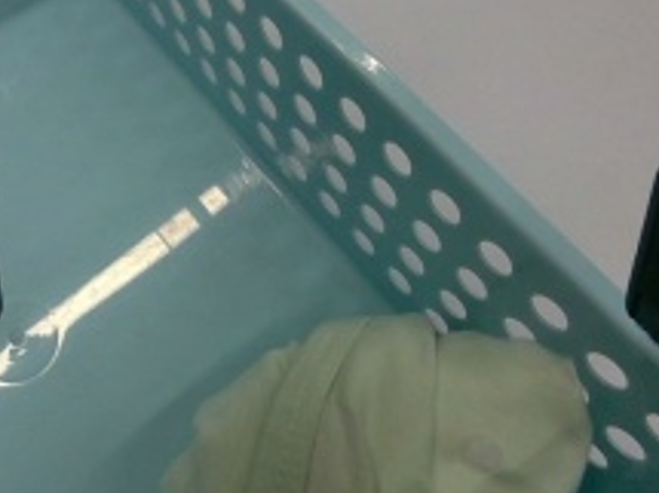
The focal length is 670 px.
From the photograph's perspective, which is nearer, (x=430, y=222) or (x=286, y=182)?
(x=430, y=222)

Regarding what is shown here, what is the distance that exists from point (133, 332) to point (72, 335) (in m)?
0.019

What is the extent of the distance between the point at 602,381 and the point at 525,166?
107 millimetres

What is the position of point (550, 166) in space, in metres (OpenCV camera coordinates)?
(0.075, -0.028, 0.234)

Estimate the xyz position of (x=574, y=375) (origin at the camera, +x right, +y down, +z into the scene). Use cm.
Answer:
(5.2, 2.7, 14.9)

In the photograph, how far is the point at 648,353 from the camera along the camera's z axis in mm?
115

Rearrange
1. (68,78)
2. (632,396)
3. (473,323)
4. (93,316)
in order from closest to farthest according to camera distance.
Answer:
(632,396) → (473,323) → (93,316) → (68,78)

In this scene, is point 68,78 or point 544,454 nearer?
point 544,454

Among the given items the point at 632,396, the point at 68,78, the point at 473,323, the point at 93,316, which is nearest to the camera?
the point at 632,396

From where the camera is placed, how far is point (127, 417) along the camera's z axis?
19.5cm

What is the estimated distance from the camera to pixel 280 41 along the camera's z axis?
163 mm

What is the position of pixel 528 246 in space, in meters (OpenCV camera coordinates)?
(0.038, 0.000, 0.134)

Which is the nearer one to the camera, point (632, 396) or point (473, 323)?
point (632, 396)

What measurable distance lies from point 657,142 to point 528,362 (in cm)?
12.7

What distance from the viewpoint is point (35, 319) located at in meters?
0.203

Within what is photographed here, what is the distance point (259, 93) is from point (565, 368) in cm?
10.9

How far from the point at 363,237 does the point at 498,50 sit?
0.105 meters

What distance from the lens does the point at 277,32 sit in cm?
16.1

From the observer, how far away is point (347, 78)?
0.489 ft

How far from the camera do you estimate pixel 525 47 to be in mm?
252

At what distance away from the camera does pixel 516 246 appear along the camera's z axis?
13.7 centimetres

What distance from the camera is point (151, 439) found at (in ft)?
0.633
